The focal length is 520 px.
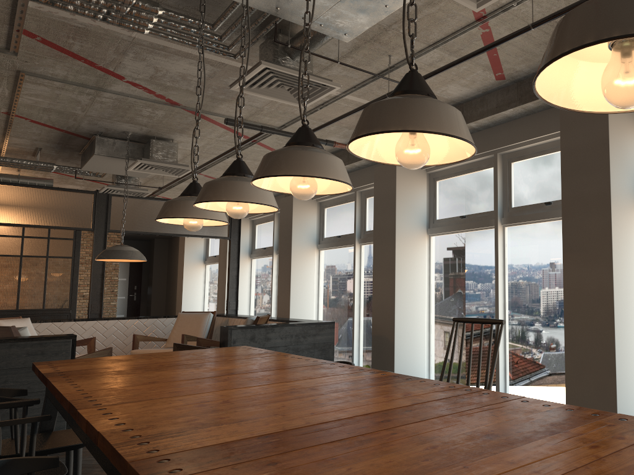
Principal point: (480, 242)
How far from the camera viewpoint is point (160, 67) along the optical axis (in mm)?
4416

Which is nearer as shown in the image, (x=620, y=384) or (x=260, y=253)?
(x=620, y=384)

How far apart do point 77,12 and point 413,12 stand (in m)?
2.06

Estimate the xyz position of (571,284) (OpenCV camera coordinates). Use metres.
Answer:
(0.73, 0.33, 4.13)

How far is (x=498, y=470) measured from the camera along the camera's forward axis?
42.3 inches

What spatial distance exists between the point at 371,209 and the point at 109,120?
125 inches

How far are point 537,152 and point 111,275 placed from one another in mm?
11382

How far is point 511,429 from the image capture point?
139cm

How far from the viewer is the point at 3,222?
279 inches

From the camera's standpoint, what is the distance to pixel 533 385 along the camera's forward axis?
5.03m

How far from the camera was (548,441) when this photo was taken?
4.17 ft

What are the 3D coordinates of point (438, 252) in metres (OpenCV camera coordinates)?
(-0.50, 0.11, 6.17)

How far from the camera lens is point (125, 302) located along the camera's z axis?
46.3 feet

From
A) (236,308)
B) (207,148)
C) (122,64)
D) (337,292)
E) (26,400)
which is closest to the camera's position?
(26,400)

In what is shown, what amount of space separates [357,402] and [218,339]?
728cm

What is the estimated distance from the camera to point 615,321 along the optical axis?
151 inches

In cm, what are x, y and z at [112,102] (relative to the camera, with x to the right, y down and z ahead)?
(-374, -142, 523)

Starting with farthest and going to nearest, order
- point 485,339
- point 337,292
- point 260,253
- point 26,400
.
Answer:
point 260,253 > point 337,292 > point 485,339 > point 26,400

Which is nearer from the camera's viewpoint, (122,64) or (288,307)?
(122,64)

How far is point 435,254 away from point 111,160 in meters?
4.34

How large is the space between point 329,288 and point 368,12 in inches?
218

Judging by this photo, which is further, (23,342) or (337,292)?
(337,292)

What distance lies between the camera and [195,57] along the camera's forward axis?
425cm
